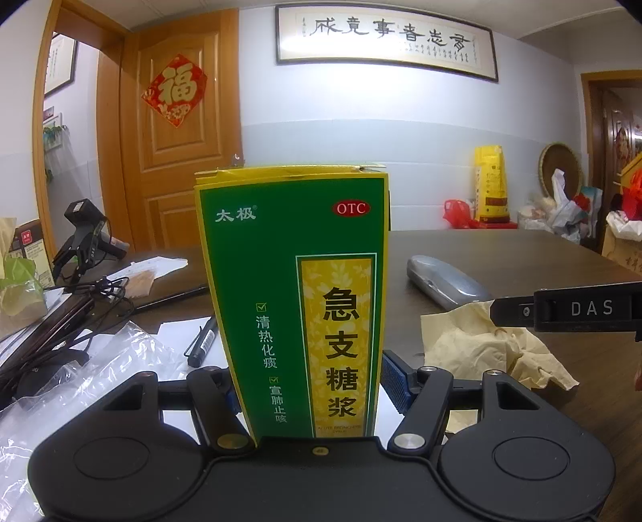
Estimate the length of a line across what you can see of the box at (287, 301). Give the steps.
Actual span ≈ 4.7 cm
Edges: (214, 305), (384, 298)
Apparent span = √((384 − 214)² + (305 − 298)²) = 170 px
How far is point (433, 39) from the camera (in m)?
1.441
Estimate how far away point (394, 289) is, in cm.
37.6
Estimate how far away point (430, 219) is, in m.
1.927
